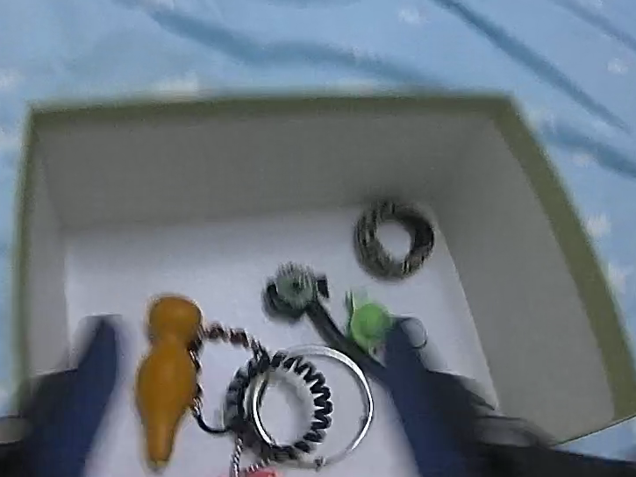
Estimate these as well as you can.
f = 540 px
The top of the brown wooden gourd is 22 millimeters above the bed.
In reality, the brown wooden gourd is 29 millimeters wide.
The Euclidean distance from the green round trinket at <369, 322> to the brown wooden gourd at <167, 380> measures 118 millimeters.
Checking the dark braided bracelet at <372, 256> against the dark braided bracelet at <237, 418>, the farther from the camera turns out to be the dark braided bracelet at <372, 256>.
